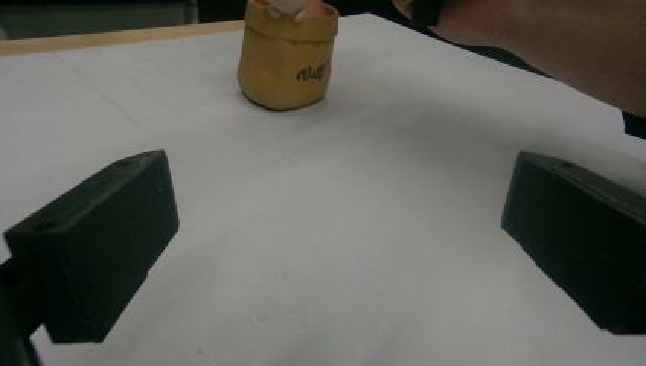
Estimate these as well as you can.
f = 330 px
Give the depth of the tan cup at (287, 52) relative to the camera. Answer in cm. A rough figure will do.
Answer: The camera is 26 centimetres from the tan cup at (287, 52).
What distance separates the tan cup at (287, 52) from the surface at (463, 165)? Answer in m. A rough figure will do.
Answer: Estimated: 0.17 metres.
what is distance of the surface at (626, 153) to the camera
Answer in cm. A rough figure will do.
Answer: Somewhere near 34 centimetres.
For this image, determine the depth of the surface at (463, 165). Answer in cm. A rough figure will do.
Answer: Around 27 centimetres.
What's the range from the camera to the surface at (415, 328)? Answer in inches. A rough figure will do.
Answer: Around 6 inches.
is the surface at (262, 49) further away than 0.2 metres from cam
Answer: yes
